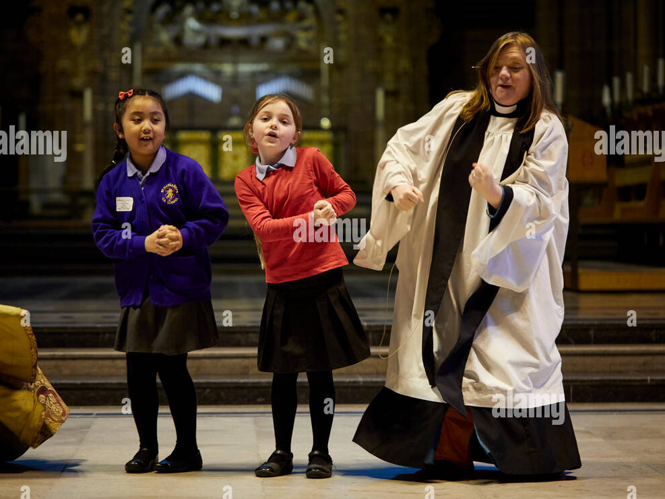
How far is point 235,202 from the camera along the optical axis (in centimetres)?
1340

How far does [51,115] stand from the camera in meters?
15.4

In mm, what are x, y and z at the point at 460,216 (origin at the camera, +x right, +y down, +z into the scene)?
(443, -113, 3599)

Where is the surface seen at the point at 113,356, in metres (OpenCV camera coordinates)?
(-1.16, 0.57, 5.51)

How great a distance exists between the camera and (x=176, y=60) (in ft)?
55.6

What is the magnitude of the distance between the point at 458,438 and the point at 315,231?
87cm

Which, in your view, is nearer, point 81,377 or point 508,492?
point 508,492

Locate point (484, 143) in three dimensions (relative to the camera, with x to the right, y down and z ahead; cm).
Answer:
(53, -37, 366)

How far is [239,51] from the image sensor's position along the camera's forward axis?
17.1m

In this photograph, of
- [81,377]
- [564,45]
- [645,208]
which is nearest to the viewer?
[81,377]

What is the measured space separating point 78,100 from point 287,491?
13.1 meters

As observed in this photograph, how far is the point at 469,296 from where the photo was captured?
3.55 meters

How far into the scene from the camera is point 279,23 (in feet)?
56.2

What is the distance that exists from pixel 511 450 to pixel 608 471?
46cm

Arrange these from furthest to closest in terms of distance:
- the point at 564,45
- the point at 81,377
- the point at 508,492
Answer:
the point at 564,45, the point at 81,377, the point at 508,492

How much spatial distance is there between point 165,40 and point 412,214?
1412 cm

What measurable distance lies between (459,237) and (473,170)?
1.11 feet

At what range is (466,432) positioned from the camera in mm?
3579

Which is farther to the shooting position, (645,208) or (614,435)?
(645,208)

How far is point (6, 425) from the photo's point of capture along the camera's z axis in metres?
3.47

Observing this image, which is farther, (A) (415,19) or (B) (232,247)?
(A) (415,19)

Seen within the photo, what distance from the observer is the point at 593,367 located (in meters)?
5.58

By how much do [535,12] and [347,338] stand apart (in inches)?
506
